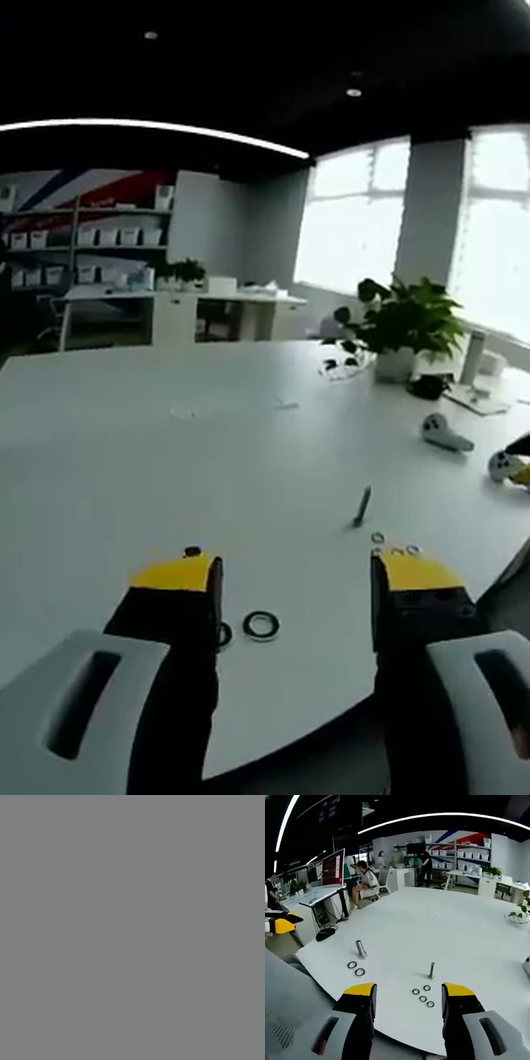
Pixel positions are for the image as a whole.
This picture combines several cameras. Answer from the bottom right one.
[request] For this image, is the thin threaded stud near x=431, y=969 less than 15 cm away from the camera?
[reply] Nope.
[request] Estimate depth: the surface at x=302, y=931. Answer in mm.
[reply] The camera is 1532 mm from the surface at x=302, y=931.
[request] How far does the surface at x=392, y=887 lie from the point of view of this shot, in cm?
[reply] The depth is 392.3 cm.
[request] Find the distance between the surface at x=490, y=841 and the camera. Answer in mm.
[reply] It's 3206 mm away.
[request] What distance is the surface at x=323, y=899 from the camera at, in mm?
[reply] Its depth is about 601 mm.
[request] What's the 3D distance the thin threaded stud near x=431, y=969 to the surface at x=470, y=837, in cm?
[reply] The distance is about 621.5 cm.
